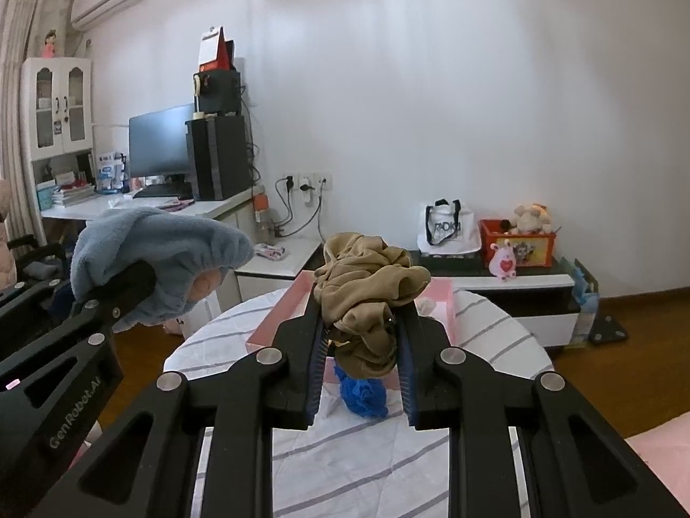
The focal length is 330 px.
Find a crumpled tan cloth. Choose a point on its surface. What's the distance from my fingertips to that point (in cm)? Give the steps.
Where the fingertips would meet: at (360, 304), depth ≈ 12.9 cm
Crumpled tan cloth: at (368, 288), depth ≈ 9.9 cm
Ahead = object depth - fingertip depth = 9.9 - 12.9 = -3.0 cm
Right of the fingertips ≈ 0.2 cm
Down from the fingertips ≈ -1.3 cm
Straight-line distance = √(ahead² + right² + down²) = √((-3.0)² + 0.2² + (-1.3)²) = 3.3 cm
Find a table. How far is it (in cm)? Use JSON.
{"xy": [362, 465], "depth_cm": 28.1}
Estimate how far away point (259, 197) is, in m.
1.710
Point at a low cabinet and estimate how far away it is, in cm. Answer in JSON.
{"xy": [523, 288], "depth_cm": 127.9}
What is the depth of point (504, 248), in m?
1.361
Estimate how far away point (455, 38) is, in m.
1.393
